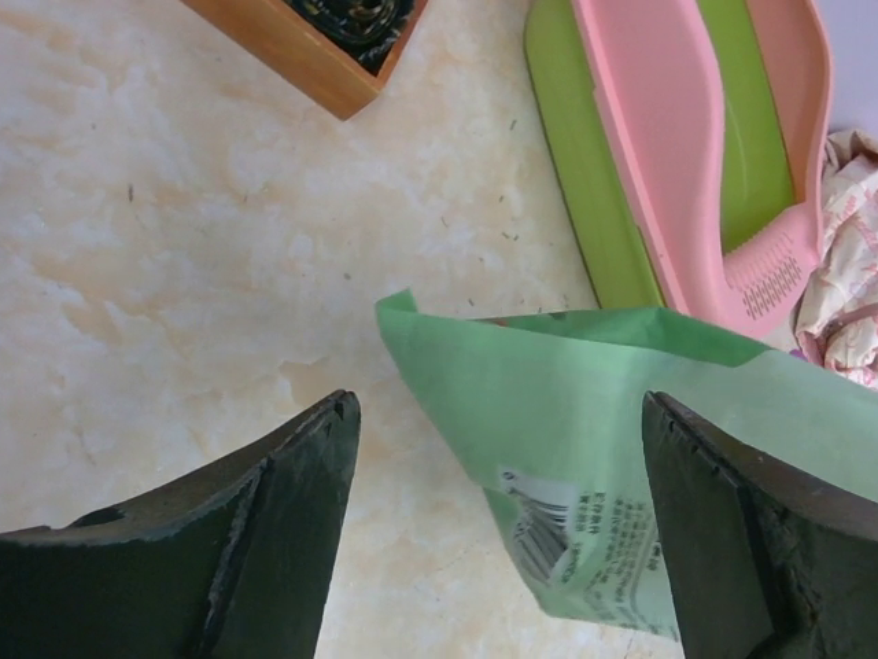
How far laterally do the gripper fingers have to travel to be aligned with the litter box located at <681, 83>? 11.9 cm right.
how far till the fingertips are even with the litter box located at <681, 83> Roughly 29.1 cm.
